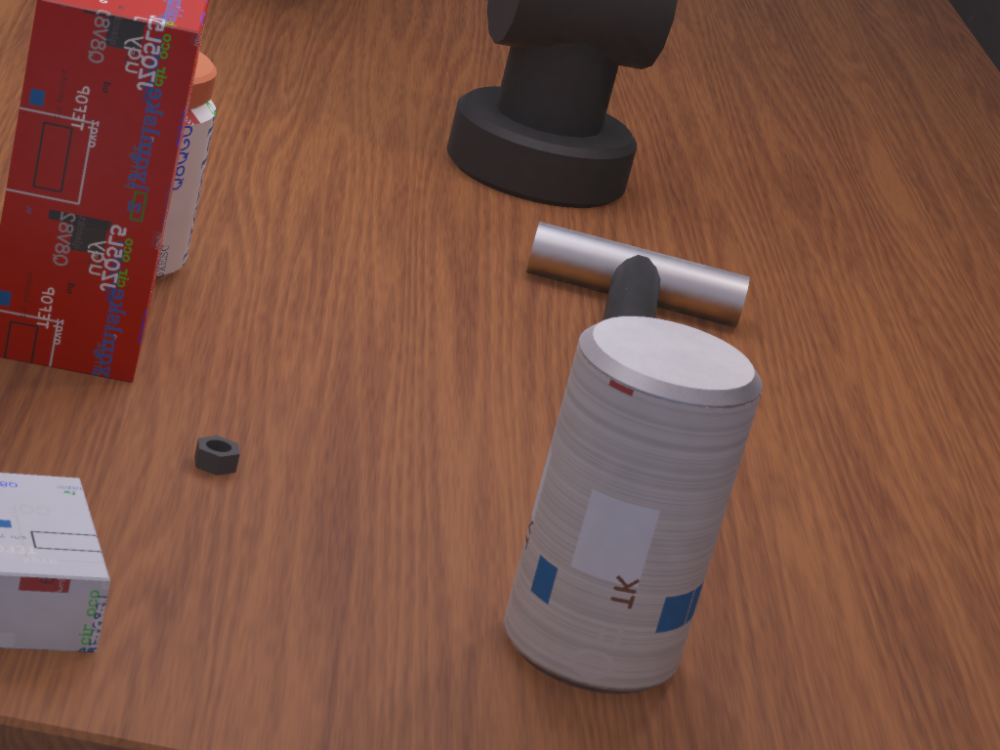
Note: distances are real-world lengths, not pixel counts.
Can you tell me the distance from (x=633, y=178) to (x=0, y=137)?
381 millimetres

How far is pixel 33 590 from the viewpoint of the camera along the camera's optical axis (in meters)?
0.790

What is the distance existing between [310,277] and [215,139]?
0.182m

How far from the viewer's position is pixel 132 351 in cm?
99.9

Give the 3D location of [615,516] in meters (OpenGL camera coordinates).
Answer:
(0.040, -0.048, -0.832)

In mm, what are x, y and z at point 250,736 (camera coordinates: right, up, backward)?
(-81, -117, -784)

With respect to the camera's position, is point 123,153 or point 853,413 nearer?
point 123,153

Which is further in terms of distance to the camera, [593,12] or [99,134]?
[593,12]

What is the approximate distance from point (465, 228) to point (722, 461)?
46.4 cm

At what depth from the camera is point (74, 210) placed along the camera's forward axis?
3.193 feet

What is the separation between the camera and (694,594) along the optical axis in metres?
0.860

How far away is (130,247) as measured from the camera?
3.218 ft

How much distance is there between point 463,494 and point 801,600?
142mm

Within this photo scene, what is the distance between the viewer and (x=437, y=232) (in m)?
1.256

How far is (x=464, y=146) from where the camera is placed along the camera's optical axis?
1.347 metres

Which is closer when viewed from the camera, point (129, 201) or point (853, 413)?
point (129, 201)

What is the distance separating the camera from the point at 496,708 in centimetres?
83.6
